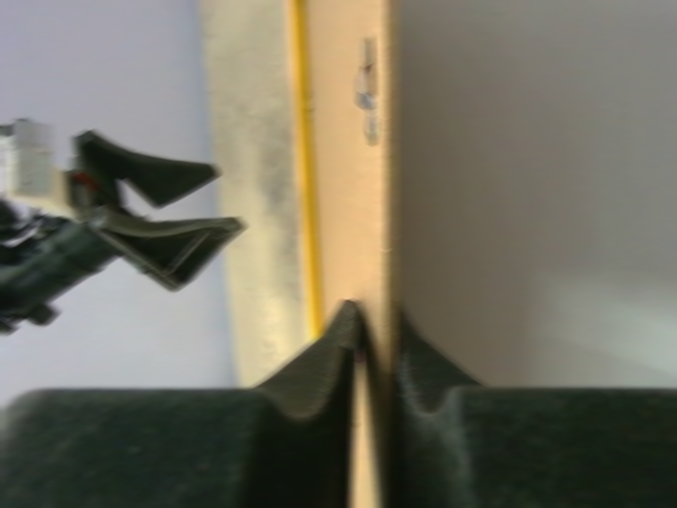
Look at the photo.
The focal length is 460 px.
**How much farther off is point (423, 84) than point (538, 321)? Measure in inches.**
2.0

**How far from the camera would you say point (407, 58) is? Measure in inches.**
10.7

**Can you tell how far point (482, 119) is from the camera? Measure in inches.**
8.9

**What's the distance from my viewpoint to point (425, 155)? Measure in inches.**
10.5

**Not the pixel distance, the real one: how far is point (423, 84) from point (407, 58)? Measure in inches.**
0.9

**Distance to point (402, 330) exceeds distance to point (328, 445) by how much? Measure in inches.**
1.8

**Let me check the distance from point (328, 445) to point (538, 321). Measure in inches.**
6.8

